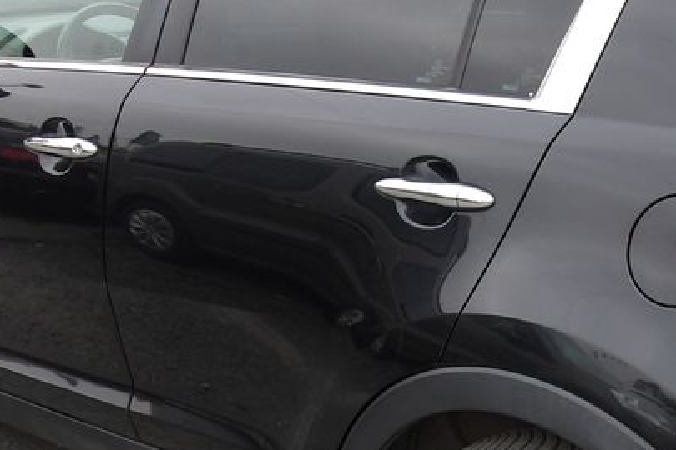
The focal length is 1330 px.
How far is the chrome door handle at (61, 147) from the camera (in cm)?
267.9
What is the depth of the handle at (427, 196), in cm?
207.5
